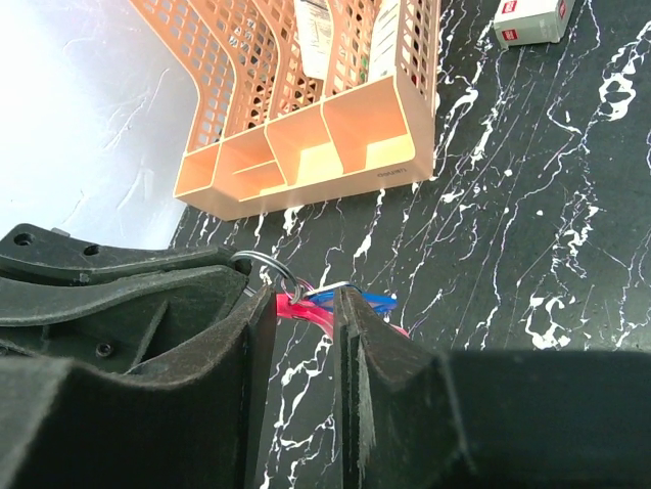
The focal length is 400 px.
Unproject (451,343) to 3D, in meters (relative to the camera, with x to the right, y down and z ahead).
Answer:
(0.106, 0.083, 0.337)

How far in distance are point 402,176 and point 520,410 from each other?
388 millimetres

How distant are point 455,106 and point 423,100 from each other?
0.114ft

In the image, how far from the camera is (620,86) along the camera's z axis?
1.058ft

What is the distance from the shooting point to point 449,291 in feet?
1.160

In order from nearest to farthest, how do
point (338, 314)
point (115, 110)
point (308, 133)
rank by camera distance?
1. point (338, 314)
2. point (308, 133)
3. point (115, 110)

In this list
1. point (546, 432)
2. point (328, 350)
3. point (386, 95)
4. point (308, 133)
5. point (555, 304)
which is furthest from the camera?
point (308, 133)

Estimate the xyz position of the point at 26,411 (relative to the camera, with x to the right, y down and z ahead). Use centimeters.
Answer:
(-2.4, 1.3, 3.1)

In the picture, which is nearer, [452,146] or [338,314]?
[338,314]

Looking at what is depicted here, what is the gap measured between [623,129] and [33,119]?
66.8 centimetres

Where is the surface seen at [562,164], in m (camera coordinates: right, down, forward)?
(0.196, -0.066, 0.330)

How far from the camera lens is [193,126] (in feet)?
1.842

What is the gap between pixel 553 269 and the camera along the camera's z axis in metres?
0.308

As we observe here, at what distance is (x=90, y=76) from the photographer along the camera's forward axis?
568 mm

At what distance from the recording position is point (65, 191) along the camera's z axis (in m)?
0.579

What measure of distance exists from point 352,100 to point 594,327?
0.283 m

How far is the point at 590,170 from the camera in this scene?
31.6 cm

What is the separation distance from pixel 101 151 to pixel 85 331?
20.18 inches

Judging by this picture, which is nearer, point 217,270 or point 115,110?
point 217,270

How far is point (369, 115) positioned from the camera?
414mm

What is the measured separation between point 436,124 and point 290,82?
19.2 cm

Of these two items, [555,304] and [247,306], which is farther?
[555,304]

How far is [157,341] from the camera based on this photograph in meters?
0.172
